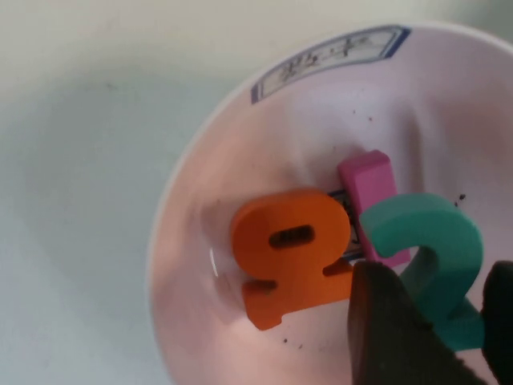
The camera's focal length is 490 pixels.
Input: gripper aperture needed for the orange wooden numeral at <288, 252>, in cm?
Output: Around 3.4 cm
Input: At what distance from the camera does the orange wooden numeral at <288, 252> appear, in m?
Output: Around 0.152 m
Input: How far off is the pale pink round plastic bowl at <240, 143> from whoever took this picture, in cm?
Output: Around 15.4 cm
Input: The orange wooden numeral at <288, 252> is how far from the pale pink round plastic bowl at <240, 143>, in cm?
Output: Around 3.7 cm
